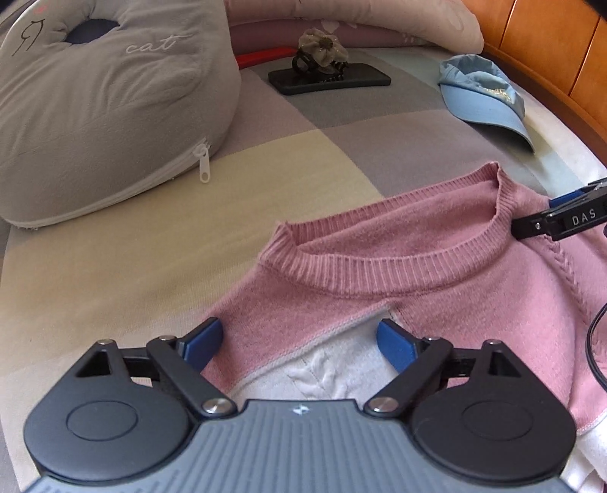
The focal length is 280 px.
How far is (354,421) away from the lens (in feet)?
0.19

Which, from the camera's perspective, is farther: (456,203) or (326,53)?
(326,53)

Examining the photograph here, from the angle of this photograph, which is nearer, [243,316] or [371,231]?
[243,316]

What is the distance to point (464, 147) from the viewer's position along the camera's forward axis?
0.26m

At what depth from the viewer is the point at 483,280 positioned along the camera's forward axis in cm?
16.4

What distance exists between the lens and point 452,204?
19.3 centimetres

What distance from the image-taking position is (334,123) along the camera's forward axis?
0.26 m

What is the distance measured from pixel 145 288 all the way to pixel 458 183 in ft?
0.84

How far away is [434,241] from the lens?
0.599 ft

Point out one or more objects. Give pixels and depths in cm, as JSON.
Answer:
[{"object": "pink-and-white knit sweater", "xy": [448, 288], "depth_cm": 16.1}, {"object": "grey cat cushion", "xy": [102, 102], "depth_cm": 15.3}, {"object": "checked bed cover", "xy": [125, 242], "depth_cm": 17.3}]

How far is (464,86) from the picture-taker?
1.002ft

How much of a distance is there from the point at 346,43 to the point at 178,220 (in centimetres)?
48.1

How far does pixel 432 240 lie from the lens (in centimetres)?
18.3

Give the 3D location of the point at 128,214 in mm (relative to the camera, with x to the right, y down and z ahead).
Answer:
(-132, -32, 187)

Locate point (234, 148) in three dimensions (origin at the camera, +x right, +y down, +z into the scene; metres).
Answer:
(-0.058, -0.095, 0.231)

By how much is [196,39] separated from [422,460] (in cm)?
29.1

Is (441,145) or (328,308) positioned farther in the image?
(441,145)

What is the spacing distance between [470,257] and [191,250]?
0.612 feet
